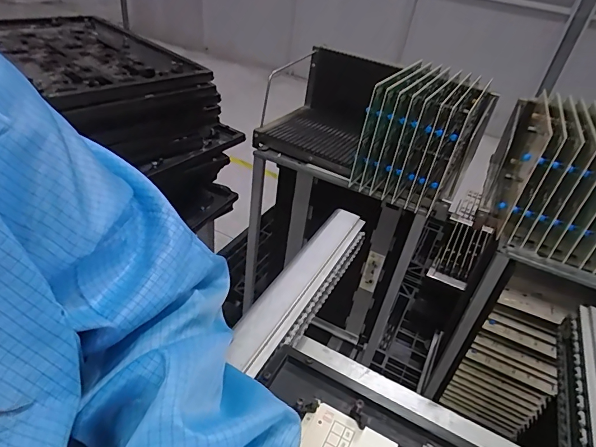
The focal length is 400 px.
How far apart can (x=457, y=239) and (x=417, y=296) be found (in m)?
0.226

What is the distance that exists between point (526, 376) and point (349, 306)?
415mm

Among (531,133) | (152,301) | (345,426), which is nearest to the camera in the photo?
(152,301)

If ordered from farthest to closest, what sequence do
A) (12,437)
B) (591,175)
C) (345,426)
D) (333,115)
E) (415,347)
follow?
(415,347)
(333,115)
(591,175)
(345,426)
(12,437)

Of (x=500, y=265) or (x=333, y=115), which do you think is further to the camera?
(x=333, y=115)

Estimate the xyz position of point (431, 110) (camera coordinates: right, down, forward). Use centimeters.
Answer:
(20.4, -17.2, 60.8)

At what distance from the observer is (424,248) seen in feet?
5.084

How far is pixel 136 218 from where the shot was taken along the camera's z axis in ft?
0.972

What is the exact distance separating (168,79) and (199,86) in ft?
0.150

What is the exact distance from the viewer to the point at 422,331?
3.820ft

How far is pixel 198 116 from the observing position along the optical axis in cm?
62.4

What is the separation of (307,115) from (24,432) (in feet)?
2.635

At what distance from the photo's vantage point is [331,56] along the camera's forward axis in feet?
2.775

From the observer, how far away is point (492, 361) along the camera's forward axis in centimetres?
81.9

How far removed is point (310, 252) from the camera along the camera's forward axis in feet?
1.660

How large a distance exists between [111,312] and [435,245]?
4.611ft

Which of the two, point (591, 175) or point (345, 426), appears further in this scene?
point (591, 175)

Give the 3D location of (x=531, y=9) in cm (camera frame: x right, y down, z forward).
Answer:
(91.2, -83.8, 155.8)

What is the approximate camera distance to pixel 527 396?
0.819 meters

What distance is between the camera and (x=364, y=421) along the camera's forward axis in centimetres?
33.9

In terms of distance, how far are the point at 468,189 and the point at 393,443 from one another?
134.5cm

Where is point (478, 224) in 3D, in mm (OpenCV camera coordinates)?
(297, 2, 654)

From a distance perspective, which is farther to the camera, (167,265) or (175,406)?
(167,265)
